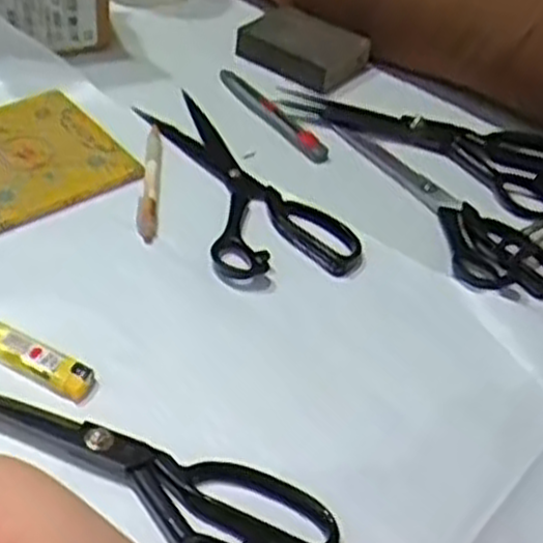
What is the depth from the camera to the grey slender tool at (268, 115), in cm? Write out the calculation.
Edges: (220, 70), (327, 160)
Real span across the view ~ 11.4 cm
Span in pixels = sqrt((327 - 220)**2 + (160 - 70)**2) = 140 px
Focal length ~ 830 px
Distance from the camera = focal length * real span / span in pixels = 830 * 11.4 / 140 = 67.6 cm
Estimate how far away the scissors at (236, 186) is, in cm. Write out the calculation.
Edges: (133, 108), (336, 276)
Real span across the view ~ 19.6 cm
Span in pixels = sqrt((336 - 133)**2 + (276 - 108)**2) = 264 px
Distance from the camera = focal length * real span / span in pixels = 830 * 19.6 / 264 = 61.6 cm
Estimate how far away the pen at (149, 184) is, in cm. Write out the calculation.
Edges: (152, 126), (146, 243)
Real span across the view ~ 8.7 cm
Span in pixels = sqrt((152 - 146)**2 + (243 - 126)**2) = 117 px
Distance from the camera = focal length * real span / span in pixels = 830 * 8.7 / 117 = 61.7 cm
